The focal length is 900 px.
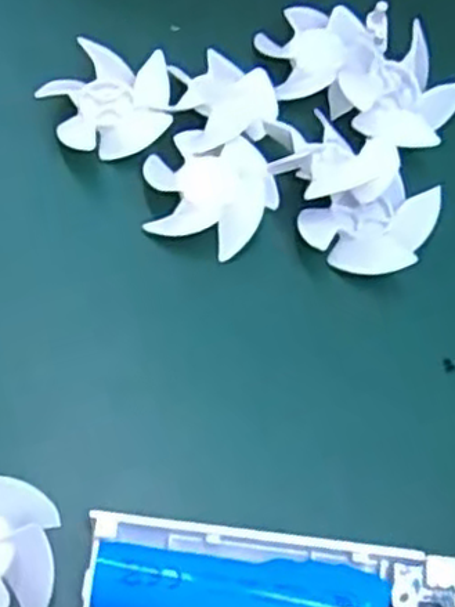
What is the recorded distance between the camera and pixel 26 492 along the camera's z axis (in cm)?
23.4

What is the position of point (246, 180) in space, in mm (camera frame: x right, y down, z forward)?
(5, -38, 275)

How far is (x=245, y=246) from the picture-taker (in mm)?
278

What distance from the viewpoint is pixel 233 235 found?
0.910 ft

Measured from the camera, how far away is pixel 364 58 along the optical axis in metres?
0.297

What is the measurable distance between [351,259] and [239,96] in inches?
2.47

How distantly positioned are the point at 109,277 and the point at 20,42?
0.096m

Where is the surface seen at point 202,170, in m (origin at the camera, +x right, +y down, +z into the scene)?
(-0.008, -0.041, 0.278)

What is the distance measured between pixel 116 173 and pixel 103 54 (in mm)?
40

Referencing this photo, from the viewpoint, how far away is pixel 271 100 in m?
0.295

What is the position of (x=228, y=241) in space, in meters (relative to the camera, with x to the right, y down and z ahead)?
(0.000, -0.019, 0.278)

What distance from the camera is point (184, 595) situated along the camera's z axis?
214mm

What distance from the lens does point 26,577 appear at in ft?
0.748

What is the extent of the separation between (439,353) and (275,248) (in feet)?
0.183

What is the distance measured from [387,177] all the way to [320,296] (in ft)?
0.135

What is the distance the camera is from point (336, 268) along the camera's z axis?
0.279 metres

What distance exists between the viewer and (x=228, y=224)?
0.276 metres

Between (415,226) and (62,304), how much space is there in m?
0.111
